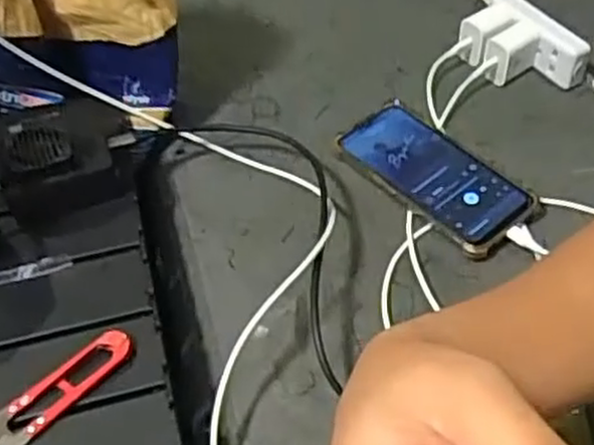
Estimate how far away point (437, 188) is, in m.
0.612
